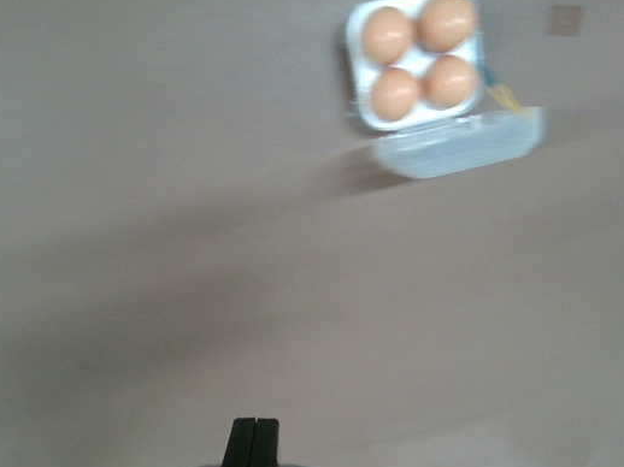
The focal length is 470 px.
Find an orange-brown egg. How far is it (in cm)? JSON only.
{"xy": [395, 94], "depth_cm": 37.3}
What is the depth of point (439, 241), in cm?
46.4
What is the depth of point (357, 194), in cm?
44.3
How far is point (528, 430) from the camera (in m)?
0.55
